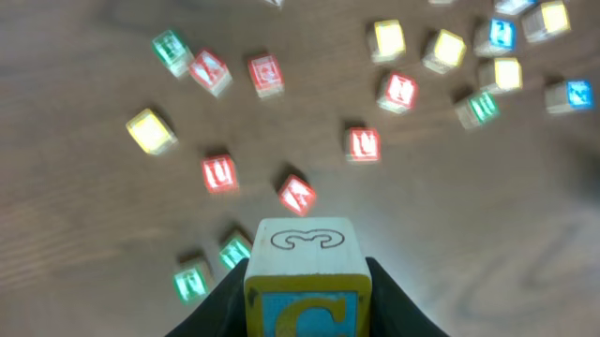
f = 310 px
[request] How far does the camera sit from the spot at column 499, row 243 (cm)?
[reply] It's 38 centimetres away.
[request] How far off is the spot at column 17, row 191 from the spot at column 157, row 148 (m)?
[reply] It comes to 0.16 metres.
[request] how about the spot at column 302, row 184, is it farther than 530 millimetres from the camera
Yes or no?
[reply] No.
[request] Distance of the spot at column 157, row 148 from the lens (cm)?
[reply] Its depth is about 32 centimetres.
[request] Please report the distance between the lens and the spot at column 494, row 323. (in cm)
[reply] The spot at column 494, row 323 sits about 38 centimetres away.
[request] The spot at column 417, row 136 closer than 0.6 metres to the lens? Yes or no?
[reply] Yes.
